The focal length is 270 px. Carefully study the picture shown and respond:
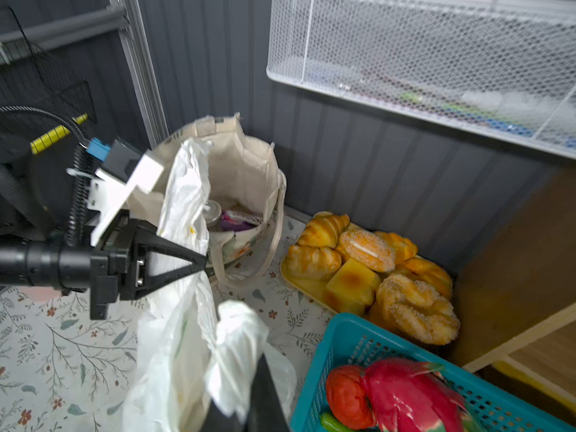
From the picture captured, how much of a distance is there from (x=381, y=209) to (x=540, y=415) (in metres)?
0.355

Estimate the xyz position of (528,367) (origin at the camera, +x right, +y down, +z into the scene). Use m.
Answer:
(0.262, 0.157, 0.351)

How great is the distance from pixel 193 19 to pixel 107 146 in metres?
0.459

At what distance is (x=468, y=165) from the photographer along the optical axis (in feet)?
1.641

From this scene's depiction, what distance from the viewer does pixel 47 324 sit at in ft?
1.480

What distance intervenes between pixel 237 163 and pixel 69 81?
1.321 feet

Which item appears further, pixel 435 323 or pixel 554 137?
pixel 435 323

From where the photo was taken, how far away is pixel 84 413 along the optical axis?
1.258ft

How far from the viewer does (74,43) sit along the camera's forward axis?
1.581 ft

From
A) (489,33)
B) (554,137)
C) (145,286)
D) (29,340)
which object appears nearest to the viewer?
(145,286)

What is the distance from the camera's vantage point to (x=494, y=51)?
29.1 centimetres

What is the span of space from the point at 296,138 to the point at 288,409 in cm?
55.4

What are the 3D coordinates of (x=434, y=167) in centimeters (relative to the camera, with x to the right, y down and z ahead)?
(25.6, -8.3, 52.4)

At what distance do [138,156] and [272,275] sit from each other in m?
0.417

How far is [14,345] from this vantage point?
1.378 feet

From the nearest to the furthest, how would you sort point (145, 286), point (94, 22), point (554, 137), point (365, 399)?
point (145, 286) < point (554, 137) < point (365, 399) < point (94, 22)

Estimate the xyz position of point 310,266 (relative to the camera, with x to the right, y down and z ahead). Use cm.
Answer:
(4.0, 9.6, 56.0)

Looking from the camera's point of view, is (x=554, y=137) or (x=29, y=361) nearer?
(x=554, y=137)

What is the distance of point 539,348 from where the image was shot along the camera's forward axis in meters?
0.367

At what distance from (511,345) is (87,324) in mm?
640

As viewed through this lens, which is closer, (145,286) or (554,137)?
(145,286)

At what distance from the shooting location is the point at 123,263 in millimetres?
208

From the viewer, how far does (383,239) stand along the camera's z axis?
0.572 metres
